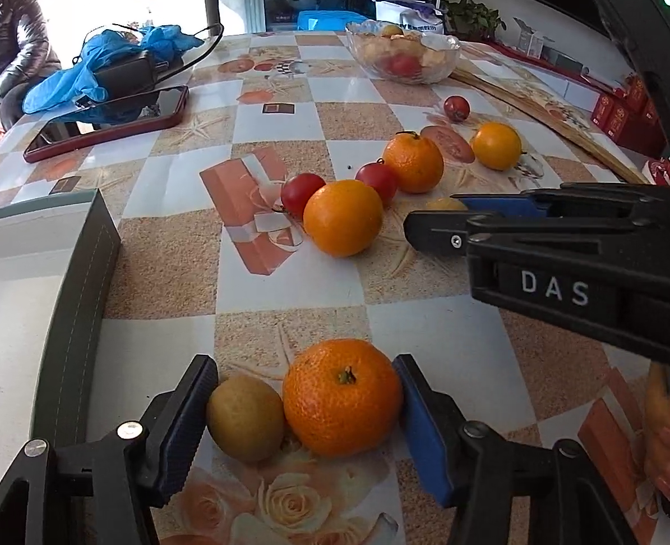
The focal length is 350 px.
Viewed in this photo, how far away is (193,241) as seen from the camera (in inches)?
6.26

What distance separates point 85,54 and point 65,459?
408 mm

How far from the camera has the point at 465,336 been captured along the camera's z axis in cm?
13.9

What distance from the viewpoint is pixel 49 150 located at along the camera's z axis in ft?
0.675

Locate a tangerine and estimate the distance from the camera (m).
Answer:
(342, 397), 0.093 m

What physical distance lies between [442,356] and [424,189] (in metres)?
0.098

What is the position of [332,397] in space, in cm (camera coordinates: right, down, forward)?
(0.0, 3.5, 9.3)

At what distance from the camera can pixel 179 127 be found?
9.13 inches

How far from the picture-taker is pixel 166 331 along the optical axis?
12.9cm

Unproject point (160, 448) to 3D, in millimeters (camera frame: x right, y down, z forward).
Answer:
(-40, 42, 66)

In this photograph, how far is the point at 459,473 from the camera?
0.215 ft

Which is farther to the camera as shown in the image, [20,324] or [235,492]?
[20,324]

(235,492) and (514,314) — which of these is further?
(514,314)

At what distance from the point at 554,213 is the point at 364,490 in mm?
140

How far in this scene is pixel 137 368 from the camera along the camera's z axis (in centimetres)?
11.7

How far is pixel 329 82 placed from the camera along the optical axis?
0.295 meters

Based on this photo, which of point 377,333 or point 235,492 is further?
point 377,333

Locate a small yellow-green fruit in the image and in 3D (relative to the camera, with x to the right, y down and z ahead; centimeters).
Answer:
[245,417], at (-2.5, 4.2, 9.2)

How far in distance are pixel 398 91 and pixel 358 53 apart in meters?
0.059
